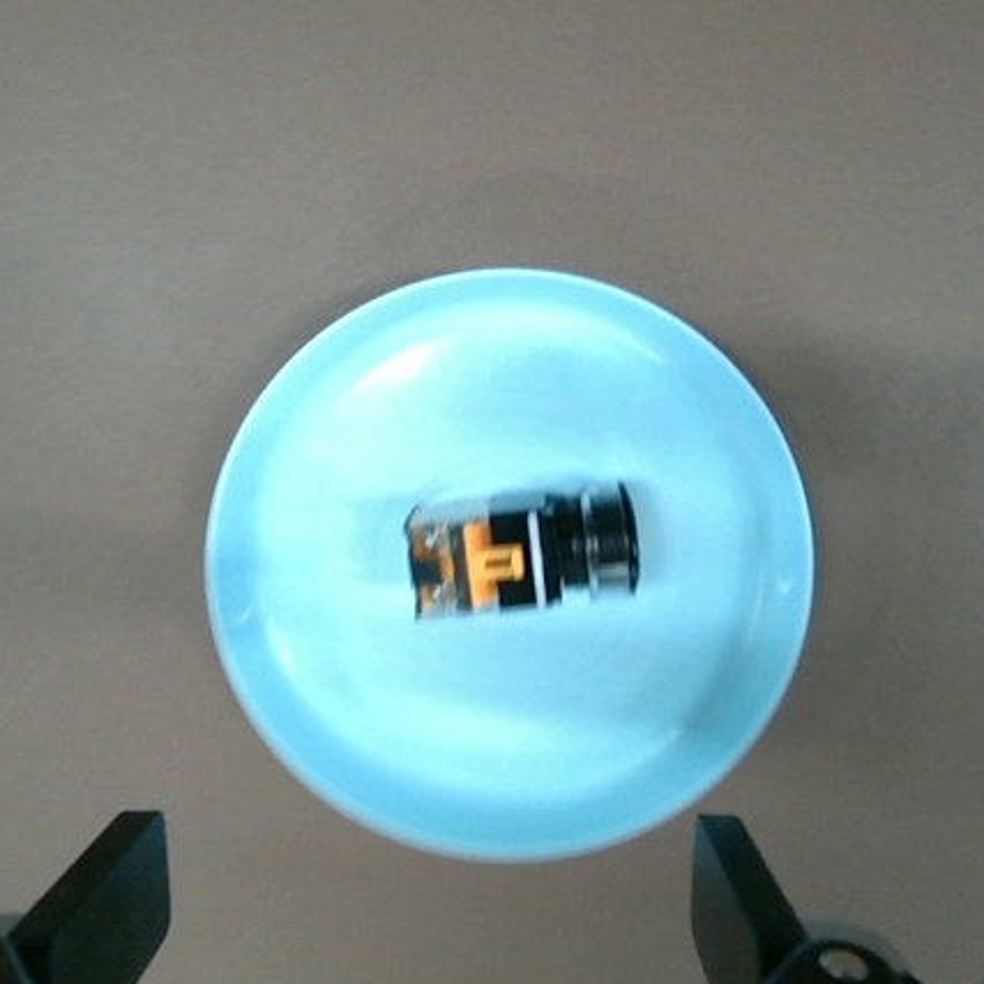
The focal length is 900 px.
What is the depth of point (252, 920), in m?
0.32
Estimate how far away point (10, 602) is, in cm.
30.3
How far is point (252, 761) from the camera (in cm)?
31.1
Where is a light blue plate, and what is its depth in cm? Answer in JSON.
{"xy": [521, 733], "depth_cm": 30.0}
